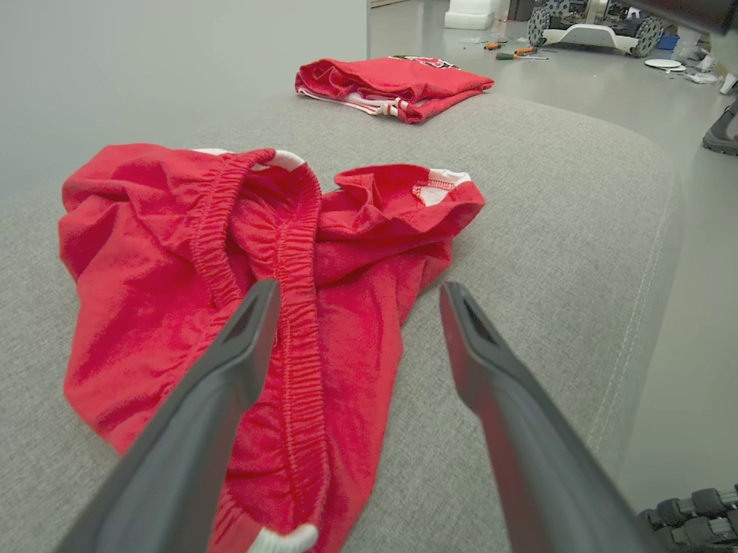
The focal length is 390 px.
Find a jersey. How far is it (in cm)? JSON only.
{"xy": [395, 82], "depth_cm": 43.3}
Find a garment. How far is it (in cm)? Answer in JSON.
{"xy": [172, 262], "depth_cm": 17.5}
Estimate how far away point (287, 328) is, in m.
0.16
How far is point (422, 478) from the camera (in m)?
0.16
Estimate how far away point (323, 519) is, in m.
0.14
